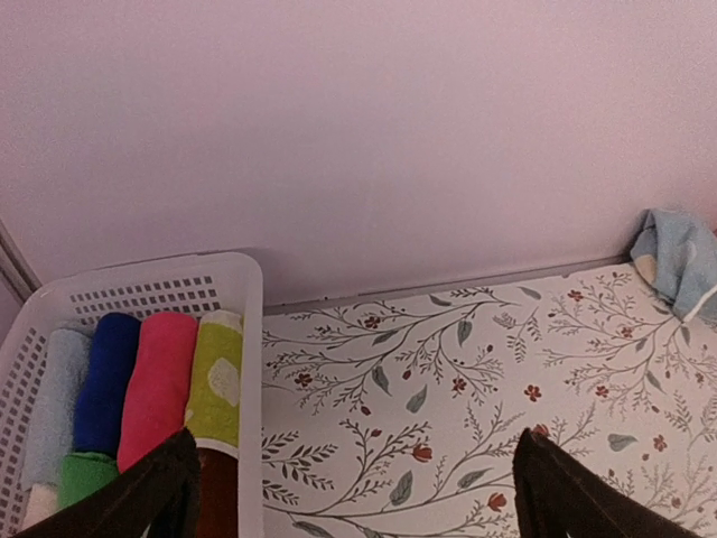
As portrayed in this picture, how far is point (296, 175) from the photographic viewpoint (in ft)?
1.084

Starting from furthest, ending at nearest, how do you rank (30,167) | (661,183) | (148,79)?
(661,183), (30,167), (148,79)

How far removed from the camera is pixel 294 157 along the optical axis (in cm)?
31.9

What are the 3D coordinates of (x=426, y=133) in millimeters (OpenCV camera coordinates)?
(62, -113, 316)

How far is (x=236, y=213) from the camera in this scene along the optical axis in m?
0.348

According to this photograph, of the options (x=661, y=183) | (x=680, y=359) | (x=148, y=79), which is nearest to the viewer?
(x=148, y=79)

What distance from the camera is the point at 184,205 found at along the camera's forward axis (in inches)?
13.16

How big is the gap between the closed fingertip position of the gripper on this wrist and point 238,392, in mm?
196

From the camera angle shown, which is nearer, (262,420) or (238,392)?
(238,392)

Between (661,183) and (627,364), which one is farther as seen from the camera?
(661,183)

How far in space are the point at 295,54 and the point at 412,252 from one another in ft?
0.762

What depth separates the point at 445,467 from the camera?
0.889 ft

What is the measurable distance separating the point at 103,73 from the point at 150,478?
0.310 metres

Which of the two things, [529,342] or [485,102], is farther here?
[529,342]

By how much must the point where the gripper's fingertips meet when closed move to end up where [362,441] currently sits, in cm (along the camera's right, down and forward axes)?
(0.6, 9.5, 20.1)

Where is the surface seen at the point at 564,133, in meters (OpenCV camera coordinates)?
(0.206, -0.129, 0.325)

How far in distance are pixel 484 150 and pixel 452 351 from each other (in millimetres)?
193

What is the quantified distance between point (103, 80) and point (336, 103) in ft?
0.654

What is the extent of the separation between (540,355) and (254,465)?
283 millimetres

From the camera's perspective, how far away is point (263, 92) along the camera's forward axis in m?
0.277

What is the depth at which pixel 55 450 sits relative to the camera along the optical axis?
0.715 feet

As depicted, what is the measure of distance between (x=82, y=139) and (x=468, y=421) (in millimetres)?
423

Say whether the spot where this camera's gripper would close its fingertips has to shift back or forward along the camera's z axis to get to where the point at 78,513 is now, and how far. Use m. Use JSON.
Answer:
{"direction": "back", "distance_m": 0.045}

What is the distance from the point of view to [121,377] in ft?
0.894

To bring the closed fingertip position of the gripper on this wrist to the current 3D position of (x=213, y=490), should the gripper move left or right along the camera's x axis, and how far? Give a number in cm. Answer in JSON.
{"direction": "left", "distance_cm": 9.2}

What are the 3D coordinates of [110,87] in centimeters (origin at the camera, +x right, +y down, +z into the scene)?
(-20.3, -14.6, 24.9)

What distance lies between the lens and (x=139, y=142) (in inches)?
11.27
